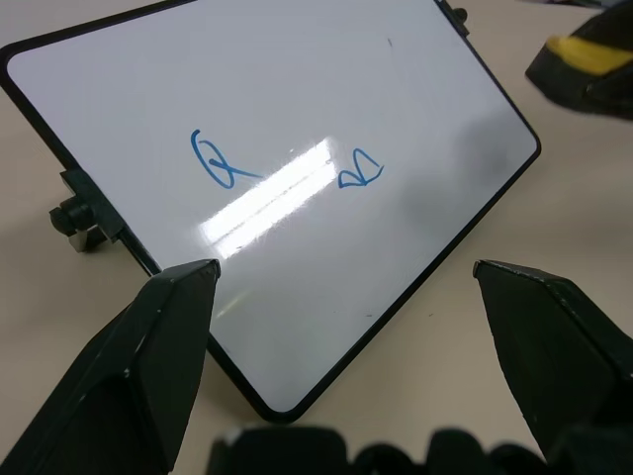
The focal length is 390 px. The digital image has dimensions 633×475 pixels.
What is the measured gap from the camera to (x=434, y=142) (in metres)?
0.251

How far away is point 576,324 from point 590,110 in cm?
13.3

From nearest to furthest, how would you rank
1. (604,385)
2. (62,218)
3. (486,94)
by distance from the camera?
1. (604,385)
2. (62,218)
3. (486,94)

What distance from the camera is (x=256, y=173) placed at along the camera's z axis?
192 mm

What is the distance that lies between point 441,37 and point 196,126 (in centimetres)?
20.3

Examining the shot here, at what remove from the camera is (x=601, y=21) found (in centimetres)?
16.7

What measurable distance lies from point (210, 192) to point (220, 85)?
5.8 cm

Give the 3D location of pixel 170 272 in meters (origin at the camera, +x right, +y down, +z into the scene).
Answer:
(-0.032, 0.007, 0.086)

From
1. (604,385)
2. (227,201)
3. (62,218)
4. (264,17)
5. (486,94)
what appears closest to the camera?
(604,385)

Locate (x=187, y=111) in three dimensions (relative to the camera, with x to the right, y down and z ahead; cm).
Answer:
(-6.1, -6.1, 18.5)

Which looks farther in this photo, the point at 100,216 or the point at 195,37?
the point at 195,37

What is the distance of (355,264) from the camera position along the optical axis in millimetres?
201

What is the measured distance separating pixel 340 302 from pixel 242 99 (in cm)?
11.4

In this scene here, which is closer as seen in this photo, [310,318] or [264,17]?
[310,318]

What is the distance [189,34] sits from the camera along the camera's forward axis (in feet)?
0.643

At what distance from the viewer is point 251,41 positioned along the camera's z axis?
0.694 feet

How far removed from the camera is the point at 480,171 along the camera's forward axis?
10.23 inches

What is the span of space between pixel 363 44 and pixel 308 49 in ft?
0.142

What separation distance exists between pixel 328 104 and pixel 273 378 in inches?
5.90

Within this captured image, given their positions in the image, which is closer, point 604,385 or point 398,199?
point 604,385

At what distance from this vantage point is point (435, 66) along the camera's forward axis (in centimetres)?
27.2

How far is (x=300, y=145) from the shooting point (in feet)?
0.679

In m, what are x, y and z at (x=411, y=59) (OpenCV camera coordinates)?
(0.065, -0.122, 0.264)
